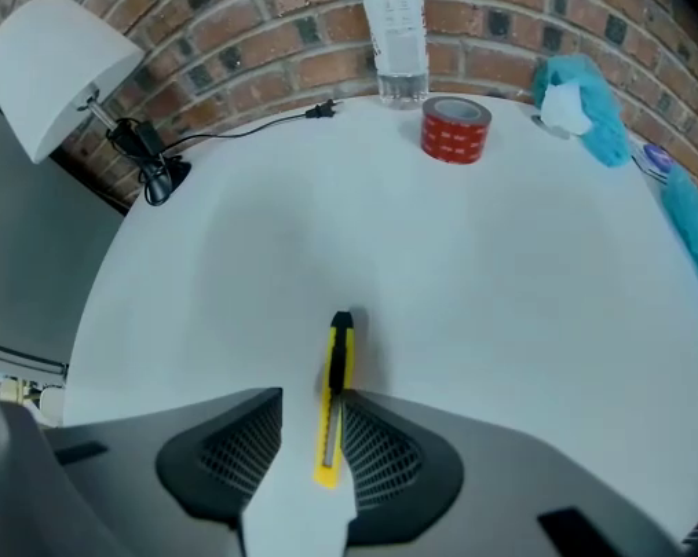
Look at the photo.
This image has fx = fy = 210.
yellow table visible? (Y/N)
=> N
